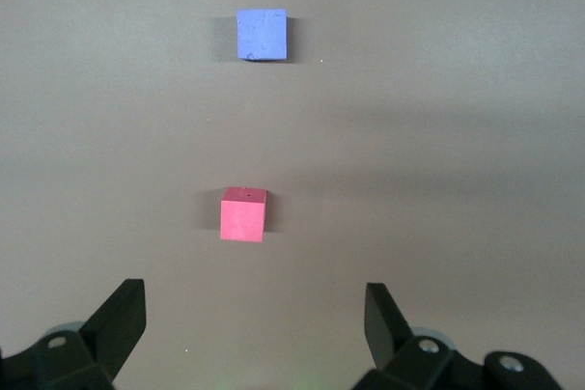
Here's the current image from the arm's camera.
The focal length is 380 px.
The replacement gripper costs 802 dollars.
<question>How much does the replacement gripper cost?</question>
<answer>The replacement gripper costs 802 dollars.</answer>
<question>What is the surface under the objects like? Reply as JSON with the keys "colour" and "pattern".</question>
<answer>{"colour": "grey", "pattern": "plain"}</answer>
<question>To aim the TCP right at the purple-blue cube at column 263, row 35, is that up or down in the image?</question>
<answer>For the jaws to point directly at the purple-blue cube at column 263, row 35, the camera frame direction is up.</answer>
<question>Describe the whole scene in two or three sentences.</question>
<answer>Two small blocks, one blue and one pink, sit apart on a plain grey surface. The blue one is near the top of the view and the pink one is closer to the middle. Two black gripper fingers reach in from the bottom corners.</answer>
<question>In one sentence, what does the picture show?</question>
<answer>The picture shows a pink block and a blue block on a plain surface, with a black gripper's fingers at the bottom edge.</answer>
